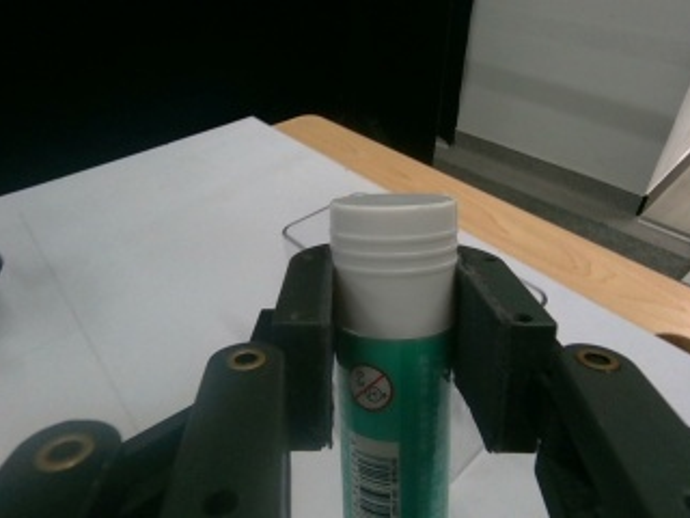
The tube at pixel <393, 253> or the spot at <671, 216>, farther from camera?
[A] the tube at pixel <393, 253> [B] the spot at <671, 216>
[B]
